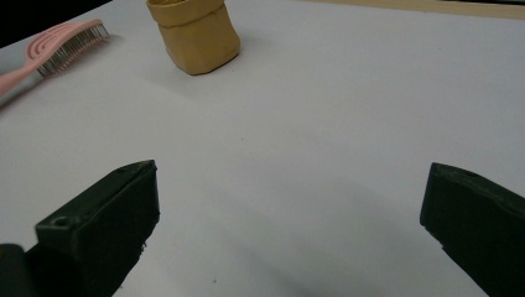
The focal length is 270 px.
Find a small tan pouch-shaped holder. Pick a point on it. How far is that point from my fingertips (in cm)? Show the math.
Where the fingertips would meet: pixel (283, 164), depth: about 11.2 cm
Small tan pouch-shaped holder: pixel (197, 31), depth: about 27.2 cm
Ahead = object depth - fingertip depth = 27.2 - 11.2 = 16.0 cm
Right of the fingertips: about -7.4 cm
Down from the fingertips: about -12.5 cm
Straight-line distance = sqrt(ahead^2 + right^2 + down^2) = sqrt(16.0^2 + (-7.4)^2 + (-12.5)^2) = 21.6 cm
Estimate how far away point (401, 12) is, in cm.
33.3
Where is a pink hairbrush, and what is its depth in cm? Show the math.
Pixel: (61, 42)
Edge pixels: (36, 36), (59, 71)
Span in the image = sqrt((59 - 36)^2 + (71 - 36)^2) = 42 px
Physical span: about 5.9 cm
Distance from the camera = focal length * physical span / span in the image = 270 * 5.9 / 42 = 37.9 cm
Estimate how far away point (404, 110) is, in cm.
21.5
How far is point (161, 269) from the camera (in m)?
0.160
